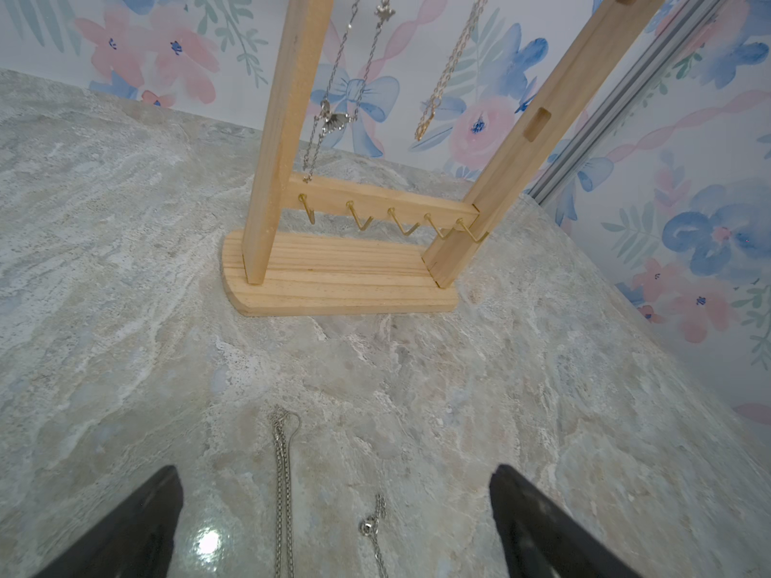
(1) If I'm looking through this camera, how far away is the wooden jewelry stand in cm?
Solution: The wooden jewelry stand sits about 26.6 cm away.
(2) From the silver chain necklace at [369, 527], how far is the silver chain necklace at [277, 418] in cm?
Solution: Approximately 8.4 cm.
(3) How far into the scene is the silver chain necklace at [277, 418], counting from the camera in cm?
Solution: Roughly 21.8 cm from the viewpoint.
